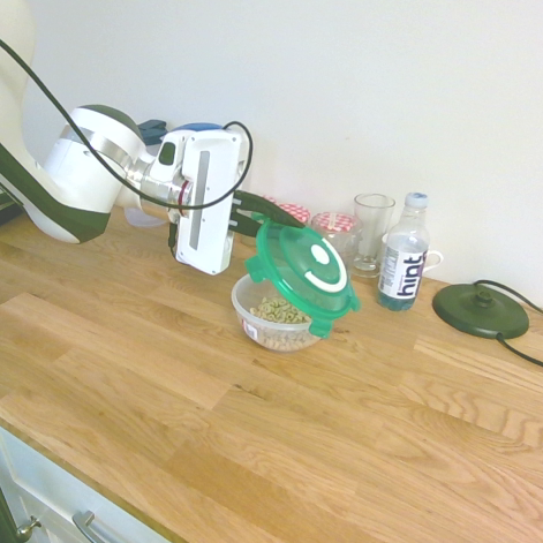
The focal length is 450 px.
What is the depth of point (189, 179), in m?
0.61
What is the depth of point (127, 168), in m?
0.58
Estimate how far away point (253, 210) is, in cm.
59.2
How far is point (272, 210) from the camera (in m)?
0.58
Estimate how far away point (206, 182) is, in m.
0.60
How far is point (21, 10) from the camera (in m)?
0.37
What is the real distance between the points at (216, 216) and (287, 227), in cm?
9.9
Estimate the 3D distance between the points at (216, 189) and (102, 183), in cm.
14.5
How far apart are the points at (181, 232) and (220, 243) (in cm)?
6.2
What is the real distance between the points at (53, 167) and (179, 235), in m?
0.19
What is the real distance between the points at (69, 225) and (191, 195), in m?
0.17
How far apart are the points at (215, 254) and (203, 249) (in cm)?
1.9
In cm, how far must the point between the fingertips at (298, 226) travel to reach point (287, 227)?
1.4
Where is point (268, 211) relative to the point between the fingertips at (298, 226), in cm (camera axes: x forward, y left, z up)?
-0.2, 3.9, 1.9
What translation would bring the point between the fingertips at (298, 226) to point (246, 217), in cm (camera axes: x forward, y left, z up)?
1.3, 6.7, 1.3
